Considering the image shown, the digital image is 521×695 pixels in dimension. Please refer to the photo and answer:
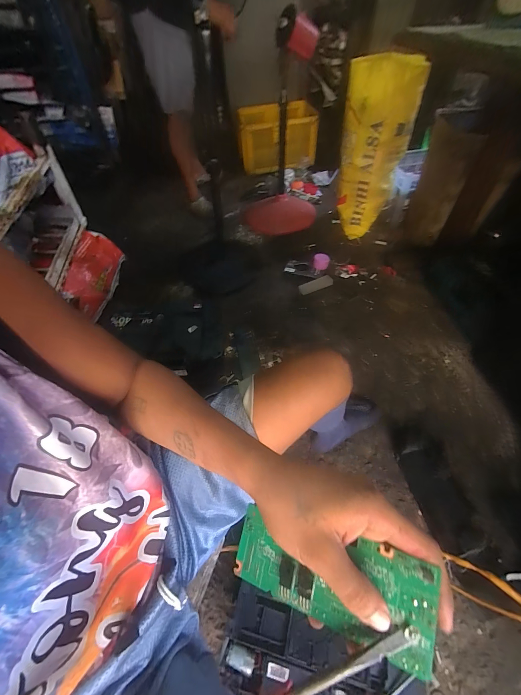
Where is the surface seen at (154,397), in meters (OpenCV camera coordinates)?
(-0.114, 0.054, 0.307)

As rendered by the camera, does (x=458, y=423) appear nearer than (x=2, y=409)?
No

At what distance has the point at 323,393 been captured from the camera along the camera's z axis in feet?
1.432

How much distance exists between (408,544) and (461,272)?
128.7 centimetres

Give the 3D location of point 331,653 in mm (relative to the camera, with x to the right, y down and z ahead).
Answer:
(126, 543, 506)

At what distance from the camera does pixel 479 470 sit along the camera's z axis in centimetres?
81.9

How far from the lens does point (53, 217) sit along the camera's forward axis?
106.6cm

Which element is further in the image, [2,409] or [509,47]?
[509,47]

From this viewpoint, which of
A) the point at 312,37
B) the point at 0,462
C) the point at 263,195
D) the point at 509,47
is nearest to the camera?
the point at 0,462

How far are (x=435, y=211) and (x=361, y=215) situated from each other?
1.039 ft

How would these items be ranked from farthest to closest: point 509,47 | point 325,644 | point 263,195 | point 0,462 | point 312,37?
point 263,195, point 312,37, point 509,47, point 325,644, point 0,462

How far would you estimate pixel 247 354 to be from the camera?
1090 millimetres

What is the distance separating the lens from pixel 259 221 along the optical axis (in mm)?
1645

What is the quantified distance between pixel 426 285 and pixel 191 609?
1.325 metres

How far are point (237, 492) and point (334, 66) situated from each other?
252.2 centimetres

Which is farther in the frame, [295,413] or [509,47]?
[509,47]

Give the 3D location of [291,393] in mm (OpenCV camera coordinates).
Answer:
(48, 71, 443)

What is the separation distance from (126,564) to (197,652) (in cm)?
23.8

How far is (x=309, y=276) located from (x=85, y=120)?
1889 mm

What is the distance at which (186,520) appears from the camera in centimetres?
41.1

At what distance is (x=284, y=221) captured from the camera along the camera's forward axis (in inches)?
63.99

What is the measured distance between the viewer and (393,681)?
0.496 meters

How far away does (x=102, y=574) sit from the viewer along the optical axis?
0.946ft
